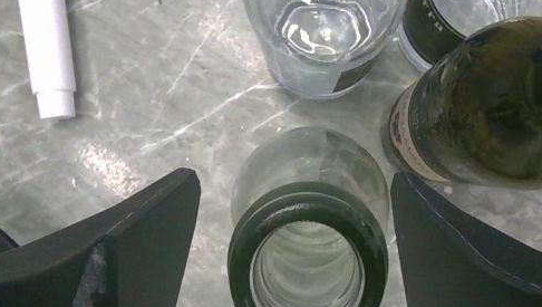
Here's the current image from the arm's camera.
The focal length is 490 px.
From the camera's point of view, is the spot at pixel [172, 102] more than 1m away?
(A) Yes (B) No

B

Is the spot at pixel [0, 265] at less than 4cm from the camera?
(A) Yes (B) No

B

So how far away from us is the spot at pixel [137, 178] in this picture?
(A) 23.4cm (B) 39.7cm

B

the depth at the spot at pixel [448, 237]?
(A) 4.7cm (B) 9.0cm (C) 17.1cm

B

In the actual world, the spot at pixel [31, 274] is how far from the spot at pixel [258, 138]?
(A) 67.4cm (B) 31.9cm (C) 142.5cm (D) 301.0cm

B

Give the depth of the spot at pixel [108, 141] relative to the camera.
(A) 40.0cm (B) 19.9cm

A

